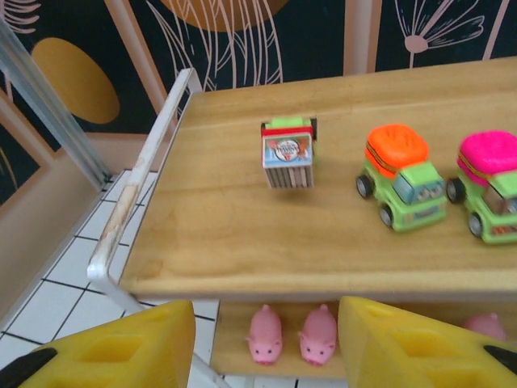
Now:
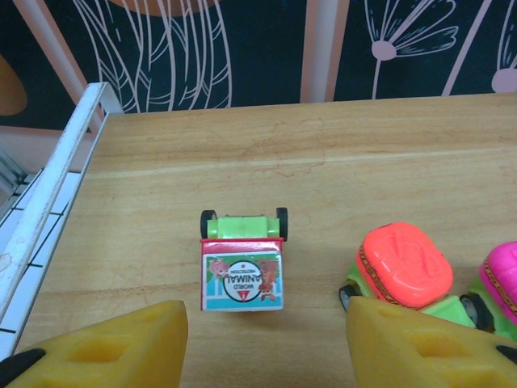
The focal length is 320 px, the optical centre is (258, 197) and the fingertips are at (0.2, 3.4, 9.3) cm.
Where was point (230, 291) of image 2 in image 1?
[279, 156]
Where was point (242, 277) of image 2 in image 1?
[287, 148]
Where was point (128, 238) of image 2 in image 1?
[210, 162]
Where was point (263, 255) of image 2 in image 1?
[300, 136]
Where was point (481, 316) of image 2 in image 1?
[458, 190]
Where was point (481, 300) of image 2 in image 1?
[459, 180]
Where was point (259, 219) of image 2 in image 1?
[298, 118]
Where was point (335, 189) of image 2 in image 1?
[358, 128]
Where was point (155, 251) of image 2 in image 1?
[228, 168]
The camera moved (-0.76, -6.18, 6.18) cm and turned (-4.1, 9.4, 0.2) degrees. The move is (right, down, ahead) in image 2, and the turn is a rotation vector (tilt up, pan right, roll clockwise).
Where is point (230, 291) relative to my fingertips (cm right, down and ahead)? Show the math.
Match in image 1: (279, 156)
Lens distortion: small
With the camera's turn undone = (279, 156) rotated by (4.1, -9.4, -0.2) degrees = (226, 132)
Parallax in y = 132 - 291 = -159 px
Pixels from centre = 132 - 197 = -65 px
Depth = (focal length · move down - pixels from centre · move ahead) / parallax = (320 · (-6.18) - (-65) · 6.18) / (-159) = (-1977.6 - (-401.7)) / (-159) = -1575.9 / (-159) = 9.9 cm
Right of the camera = (x - centre x) · depth / focal length = (230 - 258) · 9.9 / 320 = -0.9 cm
Down from the camera = (y - centre y) · depth / focal length = (291 - 197) · 9.9 / 320 = 2.9 cm
Offset = (right, down, depth) - fingertips = (-0.9, 2.9, 9.9) - (0.2, 3.4, 9.3) = (-1.1, -0.5, 0.6) cm
Is that point where the fingertips would close? maybe
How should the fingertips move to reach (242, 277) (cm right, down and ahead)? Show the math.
Match in image 1: (287, 148)
Lens distortion: small
With the camera's turn undone = (287, 148) rotated by (4.1, -9.4, -0.2) degrees = (234, 124)
Parallax in y = 124 - 277 = -153 px
Pixels from centre = 124 - 197 = -73 px
Depth = (focal length · move down - pixels from centre · move ahead) / parallax = (320 · (-6.18) - (-73) · 6.18) / (-153) = (-1977.6 - (-451.14)) / (-153) = -1526.46 / (-153) = 10.0 cm
Right of the camera = (x - centre x) · depth / focal length = (242 - 258) · 10.0 / 320 = -0.5 cm
Down from the camera = (y - centre y) · depth / focal length = (277 - 197) · 10.0 / 320 = 2.5 cm
Offset = (right, down, depth) - fingertips = (-0.5, 2.5, 10.0) - (0.2, 3.4, 9.3) = (-0.7, -0.9, 0.7) cm
Is that point where the fingertips would close? maybe
